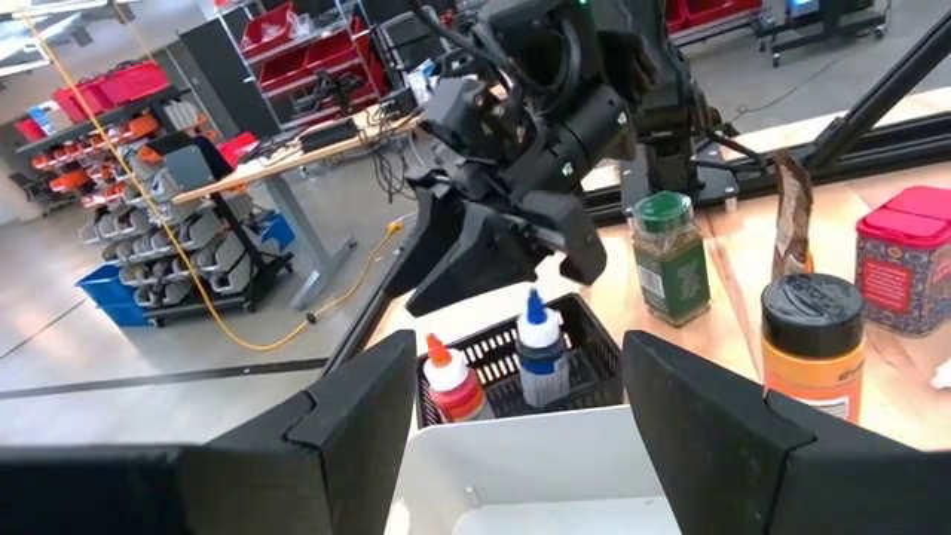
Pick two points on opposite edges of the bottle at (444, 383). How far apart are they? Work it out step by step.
Real size ≈ 3.2 cm
Opposite edges: (429, 391), (472, 370)
Apparent size = √((472 - 429)² + (391 - 370)²) = 48 px
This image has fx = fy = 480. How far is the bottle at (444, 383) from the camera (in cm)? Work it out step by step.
Distance from the camera = focal length · real size / apparent size = 480 · 3.2 / 48 = 32.0 cm
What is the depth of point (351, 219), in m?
3.556
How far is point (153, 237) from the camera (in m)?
2.629
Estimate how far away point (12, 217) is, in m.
5.304
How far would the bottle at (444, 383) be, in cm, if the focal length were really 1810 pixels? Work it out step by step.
Distance from the camera = focal length · real size / apparent size = 1810 · 3.2 / 48 = 120.7 cm
